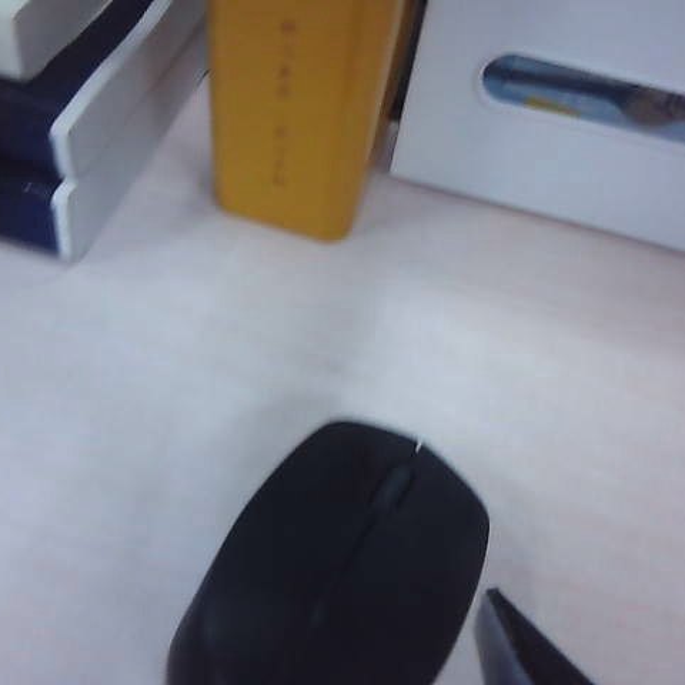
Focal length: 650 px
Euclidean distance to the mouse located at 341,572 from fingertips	67 millimeters
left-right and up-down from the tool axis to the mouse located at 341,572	right by 20 millimeters, down by 48 millimeters
